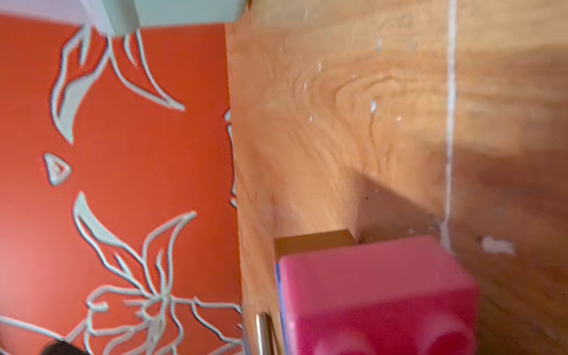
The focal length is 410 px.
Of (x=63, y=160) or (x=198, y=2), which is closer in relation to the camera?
(x=198, y=2)

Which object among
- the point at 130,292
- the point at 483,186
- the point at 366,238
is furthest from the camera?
the point at 130,292

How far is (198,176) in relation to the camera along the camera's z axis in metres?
0.74

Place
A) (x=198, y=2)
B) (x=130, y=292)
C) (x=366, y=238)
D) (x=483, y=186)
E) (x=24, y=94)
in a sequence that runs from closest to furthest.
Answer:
1. (x=483, y=186)
2. (x=366, y=238)
3. (x=198, y=2)
4. (x=24, y=94)
5. (x=130, y=292)

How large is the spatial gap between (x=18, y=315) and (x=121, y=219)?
9.66 inches

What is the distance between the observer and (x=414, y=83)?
0.363ft

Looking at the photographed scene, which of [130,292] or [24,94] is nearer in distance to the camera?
[24,94]

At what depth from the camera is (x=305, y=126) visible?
22.5 cm

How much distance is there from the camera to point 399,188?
0.397 feet

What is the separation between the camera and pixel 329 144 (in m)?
0.18

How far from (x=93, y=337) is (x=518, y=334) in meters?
0.85

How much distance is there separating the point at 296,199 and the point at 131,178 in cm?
53.8

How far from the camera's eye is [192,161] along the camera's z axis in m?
0.73

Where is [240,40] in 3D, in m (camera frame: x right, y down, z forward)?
(-0.040, -0.126, 0.448)

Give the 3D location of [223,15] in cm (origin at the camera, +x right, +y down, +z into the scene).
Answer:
(-4.8, -12.7, 38.6)

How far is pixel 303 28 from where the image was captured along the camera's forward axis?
0.718 ft

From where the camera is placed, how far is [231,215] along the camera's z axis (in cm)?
75.5

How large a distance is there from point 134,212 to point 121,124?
0.449 feet

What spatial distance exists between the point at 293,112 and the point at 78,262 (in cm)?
64.1

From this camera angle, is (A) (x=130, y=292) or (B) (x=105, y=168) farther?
(A) (x=130, y=292)

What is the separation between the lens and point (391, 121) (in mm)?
124

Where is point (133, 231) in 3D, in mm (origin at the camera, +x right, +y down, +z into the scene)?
(-256, 94, 750)

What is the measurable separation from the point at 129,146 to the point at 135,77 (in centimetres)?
10.2
